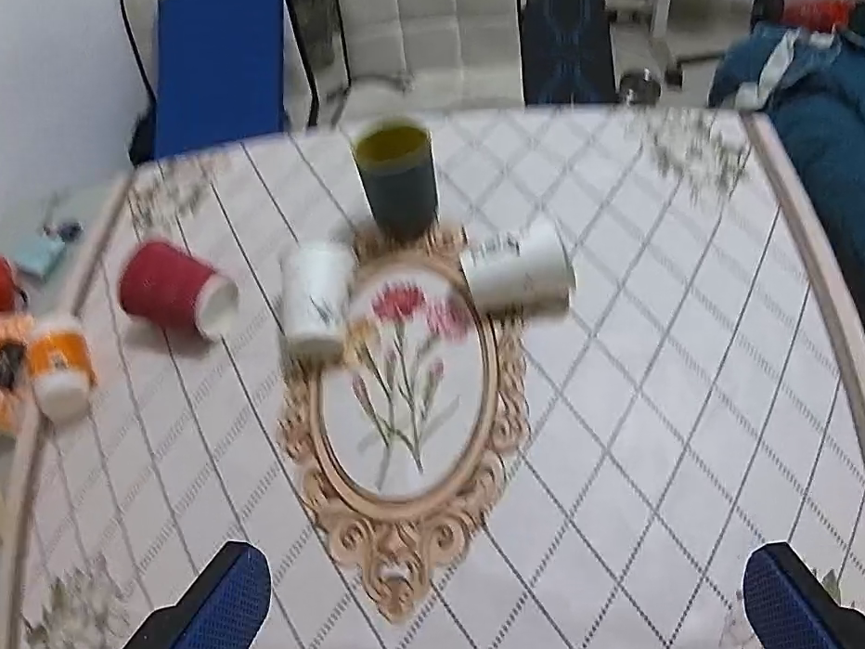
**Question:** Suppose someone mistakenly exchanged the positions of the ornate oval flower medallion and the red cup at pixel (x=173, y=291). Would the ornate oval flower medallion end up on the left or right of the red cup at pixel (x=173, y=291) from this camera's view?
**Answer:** left

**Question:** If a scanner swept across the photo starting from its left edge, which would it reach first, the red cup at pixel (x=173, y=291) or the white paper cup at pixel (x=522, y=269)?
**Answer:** the red cup

